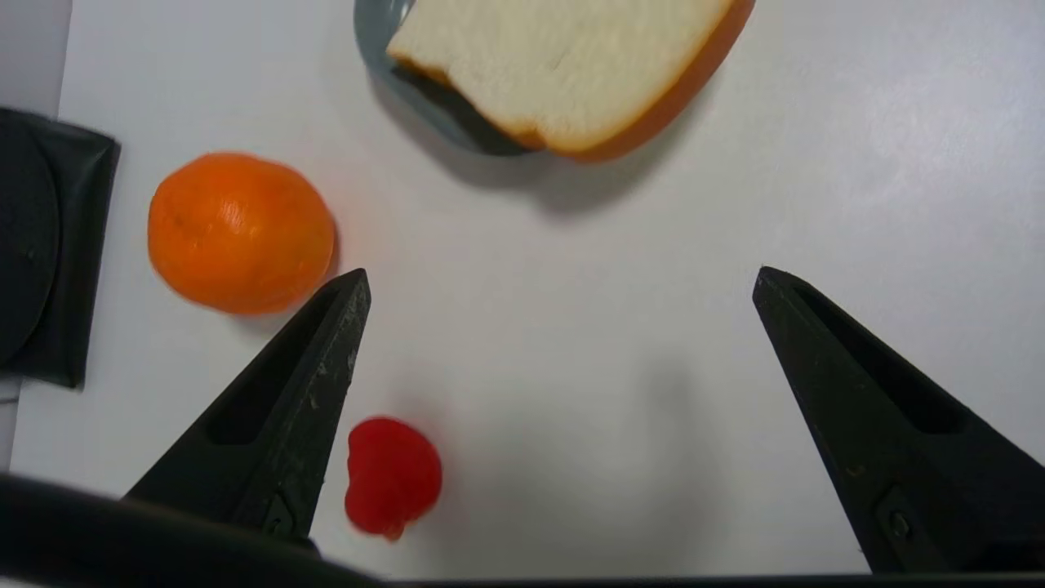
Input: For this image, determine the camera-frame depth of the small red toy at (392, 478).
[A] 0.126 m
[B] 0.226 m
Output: [B] 0.226 m
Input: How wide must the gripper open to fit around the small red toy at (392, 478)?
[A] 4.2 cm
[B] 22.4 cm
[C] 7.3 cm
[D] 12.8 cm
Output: [A] 4.2 cm
